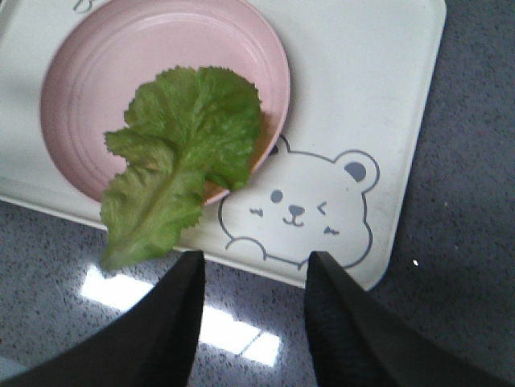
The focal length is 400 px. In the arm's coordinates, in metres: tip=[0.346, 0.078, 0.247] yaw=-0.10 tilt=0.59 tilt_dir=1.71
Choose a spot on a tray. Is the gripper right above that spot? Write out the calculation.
Tray: pixel (327, 191)
Spot straight below the gripper: (292, 270)
Offset right in the picture ≈ 0.027 m
Offset up in the picture ≈ 0.059 m
Picture right, in the arm's axes = (cos(yaw), sin(yaw)) = (cos(-0.10), sin(-0.10)) = (0.995, -0.100)
Picture up, in the arm's axes = (-sin(yaw), cos(yaw)) = (0.100, 0.995)
Move = offset right × picture right + offset up × picture up = 0.027 × (0.995, -0.100) + 0.059 × (0.100, 0.995) = (0.033, 0.056) m
New position = tip + move = (0.346, 0.078) + (0.033, 0.056) = (0.379, 0.134) m
Distance to move = √(0.033² + 0.056²) = 0.065 m
Lined up (within 0.02 m)? 0.065 ≥ 0.02, so no
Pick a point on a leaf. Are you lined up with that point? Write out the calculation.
Leaf: pixel (190, 133)
Spot straight below the gripper: (292, 270)
Offset right in the picture ≈ -0.070 m
Offset up in the picture ≈ 0.095 m
Picture right, in the arm's axes = (cos(yaw), sin(yaw)) = (cos(-0.10), sin(-0.10)) = (0.995, -0.100)
Picture up, in the arm's axes = (-sin(yaw), cos(yaw)) = (0.100, 0.995)
Move = offset right × picture right + offset up × picture up = -0.070 × (0.995, -0.100) + 0.095 × (0.100, 0.995) = (-0.060, 0.102) m
New position = tip + move = (0.346, 0.078) + (-0.060, 0.102) = (0.286, 0.180) m
Distance to move = √((-0.060)² + 0.102²) = 0.118 m
Lined up (within 0.02 m)? 0.118 ≥ 0.02, so no
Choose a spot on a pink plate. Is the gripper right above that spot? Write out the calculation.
Pink plate: pixel (129, 40)
Spot straight below the gripper: (292, 270)
Offset right in the picture ≈ -0.145 m
Offset up in the picture ≈ 0.199 m
Picture right, in the arm's axes = (cos(yaw), sin(yaw)) = (cos(-0.10), sin(-0.10)) = (0.995, -0.100)
Picture up, in the arm's axes = (-sin(yaw), cos(yaw)) = (0.100, 0.995)
Move = offset right × picture right + offset up × picture up = -0.145 × (0.995, -0.100) + 0.199 × (0.100, 0.995) = (-0.124, 0.213) m
New position = tip + move = (0.346, 0.078) + (-0.124, 0.213) = (0.222, 0.291) m
Distance to move = √((-0.124)² + 0.213²) = 0.246 m
Lined up (within 0.02 m)? 0.246 ≥ 0.02, so no
